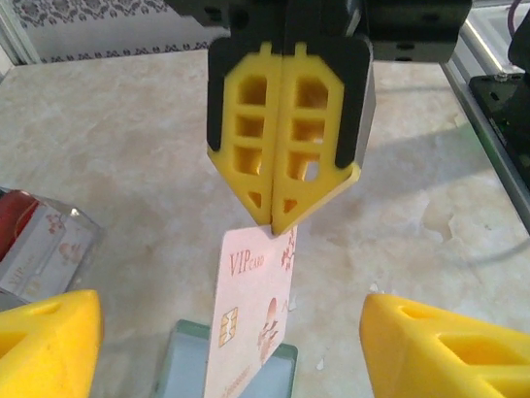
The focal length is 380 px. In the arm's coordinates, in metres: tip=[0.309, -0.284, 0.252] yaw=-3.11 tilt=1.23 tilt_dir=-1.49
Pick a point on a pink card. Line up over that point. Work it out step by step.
Pink card: pixel (254, 315)
Where the gripper would land: (246, 355)
Gap right in the image ≈ 0.003 m
Gap up in the image ≈ 0.016 m
Image right, in the arm's axes = (cos(yaw), sin(yaw)) = (cos(-3.11), sin(-3.11)) = (-1.000, -0.032)
Image up, in the arm's axes = (-sin(yaw), cos(yaw)) = (0.032, -1.000)
Move = gap right · image right + gap up · image up = 0.003 · (-1.000, -0.032) + 0.016 · (0.032, -1.000) = (-0.002, -0.016) m
Goal = tip + move = (0.309, -0.284) + (-0.002, -0.016) = (0.307, -0.300) m
Distance to move = √((-0.002)² + (-0.016)²) = 0.016 m
Lined up before moving (within 0.02 m)? 0.016 < 0.02, so yes
